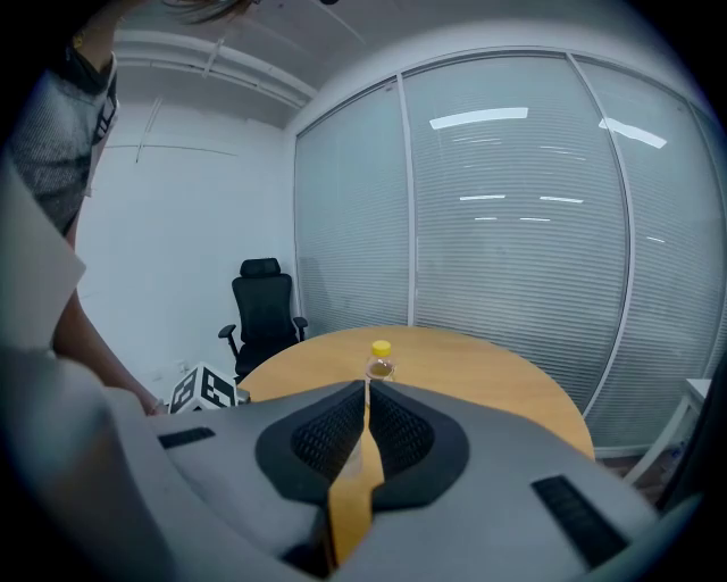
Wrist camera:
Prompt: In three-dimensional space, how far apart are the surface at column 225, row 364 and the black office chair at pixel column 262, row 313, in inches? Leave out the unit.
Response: 24.0

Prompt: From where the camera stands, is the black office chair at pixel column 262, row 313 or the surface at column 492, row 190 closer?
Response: surface at column 492, row 190

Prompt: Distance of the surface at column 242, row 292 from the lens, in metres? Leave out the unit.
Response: 1.271

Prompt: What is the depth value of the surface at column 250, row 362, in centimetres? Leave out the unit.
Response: 103.6

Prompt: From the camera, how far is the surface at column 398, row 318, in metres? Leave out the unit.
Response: 0.985

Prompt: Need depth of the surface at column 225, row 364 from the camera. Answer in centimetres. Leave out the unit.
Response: 122.9

